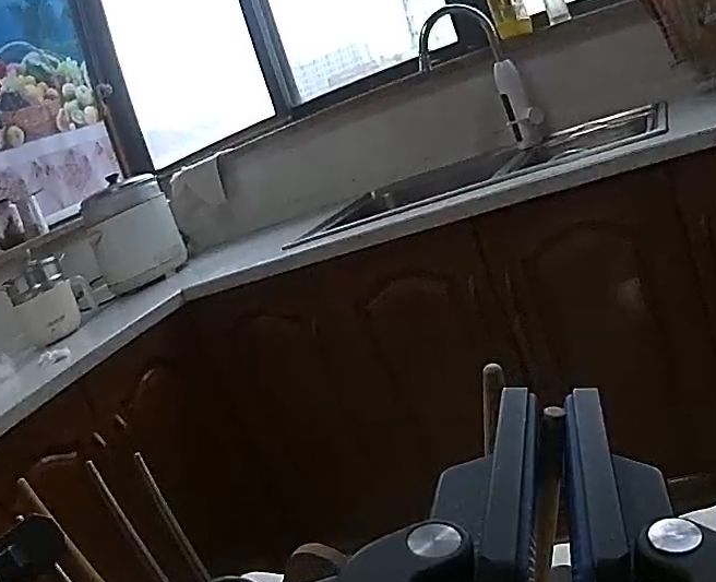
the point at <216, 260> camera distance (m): 1.547
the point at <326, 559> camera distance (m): 0.182
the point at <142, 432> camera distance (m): 1.196
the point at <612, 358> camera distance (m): 1.025
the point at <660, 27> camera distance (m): 1.127
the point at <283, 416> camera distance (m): 1.360
